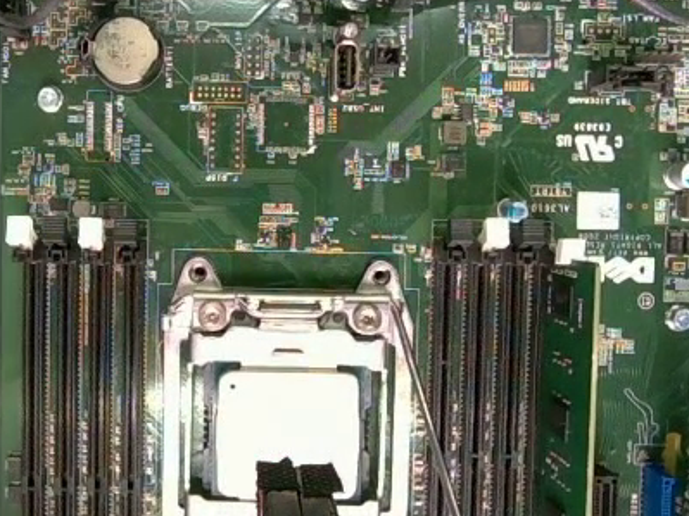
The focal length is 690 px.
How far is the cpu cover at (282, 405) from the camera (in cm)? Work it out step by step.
True size ≈ 7.5 cm
Opposite edges: (164, 405), (410, 405)
Apparent size = 410 − 164 = 246 px
Distance = focal length × true size ÷ apparent size = 690 × 7.5 ÷ 246 = 21.0 cm
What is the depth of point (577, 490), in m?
0.182
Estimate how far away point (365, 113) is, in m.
0.209
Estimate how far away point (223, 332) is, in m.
0.204
